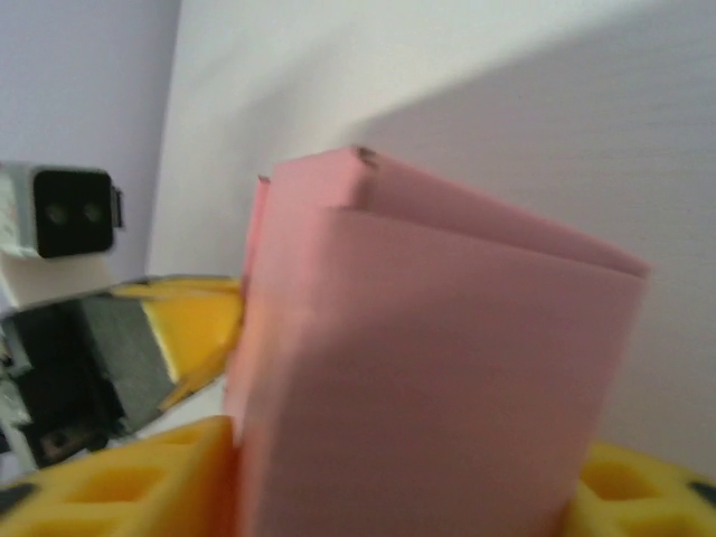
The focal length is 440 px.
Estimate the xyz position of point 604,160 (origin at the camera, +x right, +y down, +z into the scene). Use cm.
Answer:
(5.7, -2.5, 10.2)

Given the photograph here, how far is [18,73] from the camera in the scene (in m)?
0.546

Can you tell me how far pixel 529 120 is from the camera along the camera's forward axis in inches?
4.70

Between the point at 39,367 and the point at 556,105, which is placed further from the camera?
the point at 39,367

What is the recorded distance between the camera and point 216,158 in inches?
14.65

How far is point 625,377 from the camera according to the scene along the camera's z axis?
95mm

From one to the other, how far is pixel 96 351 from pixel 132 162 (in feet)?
1.756

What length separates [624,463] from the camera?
69mm

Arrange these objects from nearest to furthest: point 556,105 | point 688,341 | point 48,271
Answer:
1. point 688,341
2. point 556,105
3. point 48,271

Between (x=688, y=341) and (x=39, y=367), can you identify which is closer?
(x=688, y=341)

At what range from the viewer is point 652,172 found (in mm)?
93

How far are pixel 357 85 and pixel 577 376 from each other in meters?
0.169

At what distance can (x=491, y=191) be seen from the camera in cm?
12.9

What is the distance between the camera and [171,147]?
543mm

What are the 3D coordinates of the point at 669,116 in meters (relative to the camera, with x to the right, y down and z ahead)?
(0.065, -0.032, 0.091)

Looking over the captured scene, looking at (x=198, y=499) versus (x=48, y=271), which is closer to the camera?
(x=198, y=499)

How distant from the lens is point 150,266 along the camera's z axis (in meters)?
0.605

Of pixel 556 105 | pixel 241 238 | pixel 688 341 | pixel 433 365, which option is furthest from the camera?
pixel 241 238

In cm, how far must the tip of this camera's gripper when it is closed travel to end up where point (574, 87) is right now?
9.8

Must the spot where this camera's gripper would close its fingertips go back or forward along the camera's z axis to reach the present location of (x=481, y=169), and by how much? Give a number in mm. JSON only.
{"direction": "forward", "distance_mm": 39}

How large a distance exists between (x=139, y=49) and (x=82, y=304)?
1.901 feet

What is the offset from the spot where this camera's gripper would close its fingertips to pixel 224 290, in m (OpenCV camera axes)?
(-0.059, -0.026, 0.094)

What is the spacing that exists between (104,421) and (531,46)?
20.6cm

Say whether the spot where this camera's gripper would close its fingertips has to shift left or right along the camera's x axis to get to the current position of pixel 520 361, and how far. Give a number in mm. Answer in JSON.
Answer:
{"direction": "right", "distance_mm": 20}

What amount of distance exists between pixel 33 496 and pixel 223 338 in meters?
0.115

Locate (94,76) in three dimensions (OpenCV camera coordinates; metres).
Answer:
(-0.361, -0.260, 0.587)

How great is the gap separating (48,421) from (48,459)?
1.5 cm
